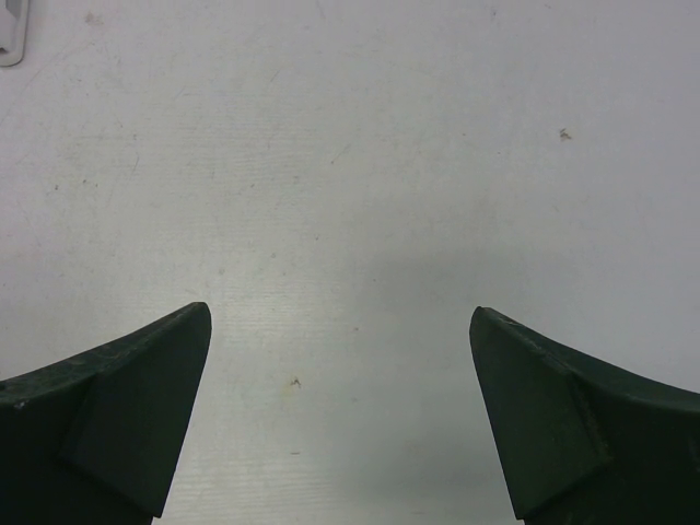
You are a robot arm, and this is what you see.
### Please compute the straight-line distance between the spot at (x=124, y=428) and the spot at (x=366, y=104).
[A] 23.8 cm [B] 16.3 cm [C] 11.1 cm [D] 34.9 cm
[D]

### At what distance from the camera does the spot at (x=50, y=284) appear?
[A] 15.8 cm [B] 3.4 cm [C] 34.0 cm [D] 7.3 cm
[C]

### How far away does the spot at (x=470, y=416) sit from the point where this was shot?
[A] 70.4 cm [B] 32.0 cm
[B]

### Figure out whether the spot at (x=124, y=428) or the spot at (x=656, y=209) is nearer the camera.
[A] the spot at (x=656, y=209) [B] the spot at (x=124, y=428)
[B]

